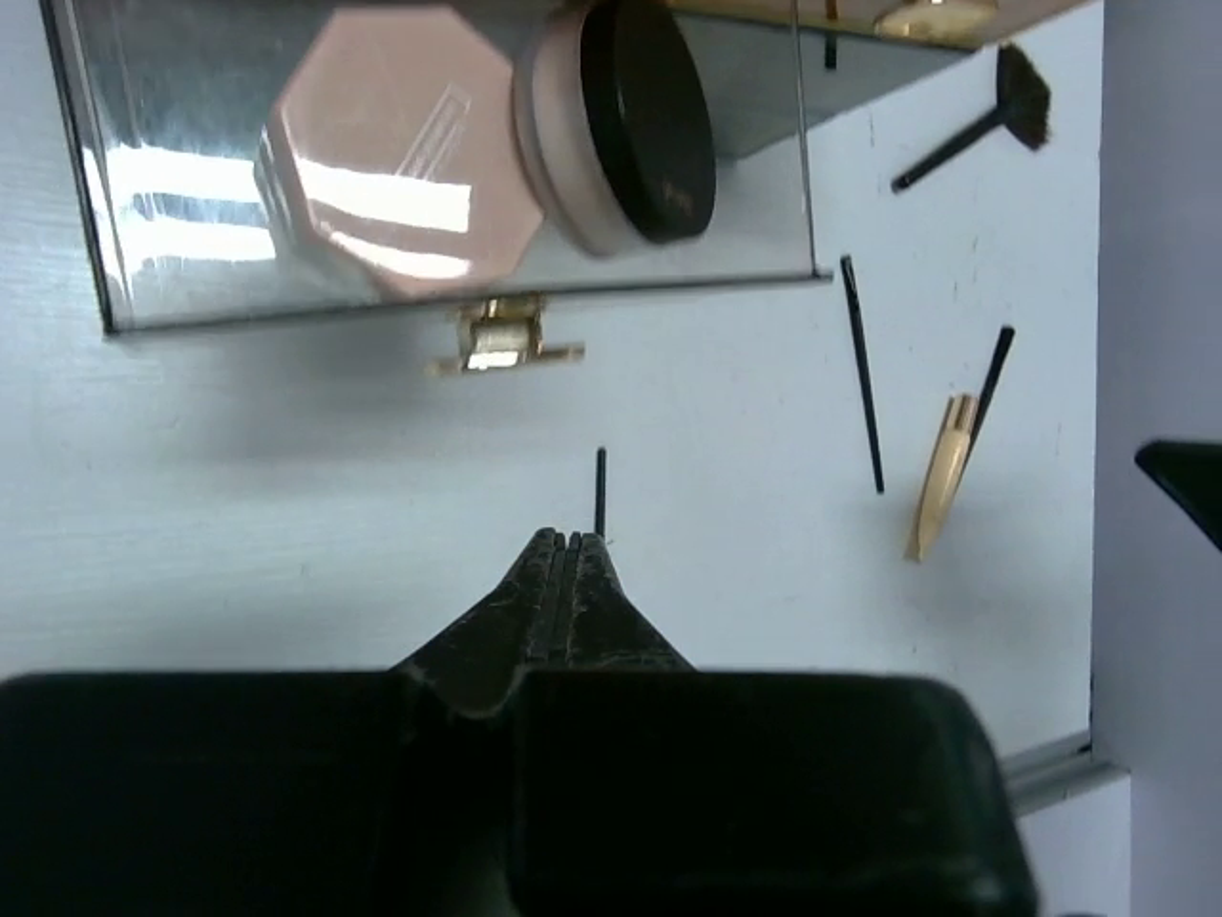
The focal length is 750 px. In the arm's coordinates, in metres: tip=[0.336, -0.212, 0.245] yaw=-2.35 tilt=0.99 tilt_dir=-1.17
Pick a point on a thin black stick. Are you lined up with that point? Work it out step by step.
Thin black stick: pixel (846, 262)
Where the gripper would land, going straight down: (336, 501)
Gap right in the image ~ 0.323 m
Gap up in the image ~ 0.153 m
Image right, in the arm's axes = (cos(yaw), sin(yaw)) = (cos(-2.35), sin(-2.35)) = (-0.703, -0.711)
Image up, in the arm's axes = (-sin(yaw), cos(yaw)) = (0.711, -0.703)
Move = gap right * image right + gap up * image up = 0.323 * (-0.703, -0.711) + 0.153 * (0.711, -0.703) = (-0.118, -0.337) m
Target = tip + move = (0.336, -0.212) + (-0.118, -0.337) = (0.218, -0.549) m
Distance to move = sqrt((-0.118)**2 + (-0.337)**2) = 0.357 m
Lined up (within 0.02 m)? 0.357 >= 0.02, so no
